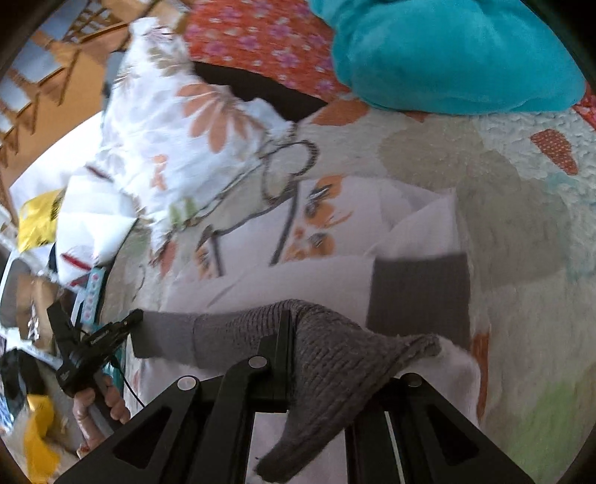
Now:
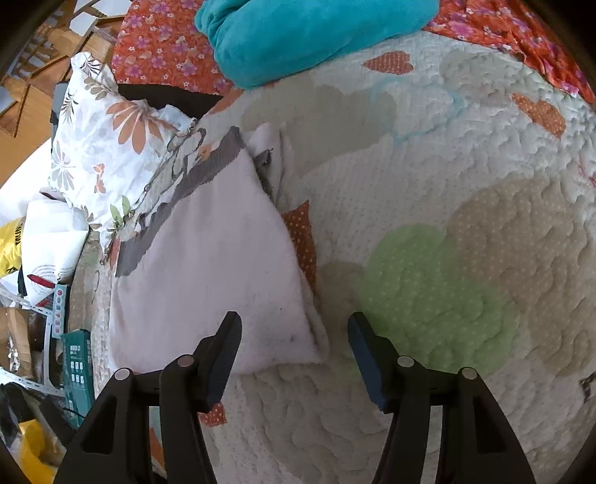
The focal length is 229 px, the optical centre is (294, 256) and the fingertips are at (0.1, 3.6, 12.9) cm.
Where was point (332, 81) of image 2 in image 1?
[503, 149]
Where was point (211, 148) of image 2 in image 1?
[342, 183]
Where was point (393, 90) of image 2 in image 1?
[566, 197]
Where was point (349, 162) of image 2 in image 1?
[532, 292]
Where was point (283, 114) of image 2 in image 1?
[447, 171]
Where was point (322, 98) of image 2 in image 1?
[496, 170]
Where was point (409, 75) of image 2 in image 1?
[576, 179]
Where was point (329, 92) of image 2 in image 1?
[503, 164]
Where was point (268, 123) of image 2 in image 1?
[427, 177]
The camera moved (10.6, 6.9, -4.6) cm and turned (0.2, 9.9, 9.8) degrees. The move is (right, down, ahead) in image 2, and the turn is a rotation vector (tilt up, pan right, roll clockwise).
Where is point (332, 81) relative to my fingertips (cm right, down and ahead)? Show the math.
Same point in image 1: (503, 149)
Lens distortion: too large to triangulate
Depth by eye ≈ 20.0 cm
Right of the camera ≈ 4.3 cm
Down from the camera ≈ -19.7 cm
Offset = (right, down, depth) − fingertips = (4.3, -19.7, 20.0) − (0.1, 3.6, 12.9) = (4.2, -23.3, 7.1) cm
Between the fingers? no
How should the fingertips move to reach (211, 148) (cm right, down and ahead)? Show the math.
Same point in image 1: (342, 183)
Lens distortion: too large to triangulate
Depth by eye ≈ 27.3 cm
Right of the camera ≈ -11.3 cm
Down from the camera ≈ -14.7 cm
Offset = (right, down, depth) − fingertips = (-11.3, -14.7, 27.3) − (0.1, 3.6, 12.9) = (-11.4, -18.3, 14.4) cm
Between the fingers? no
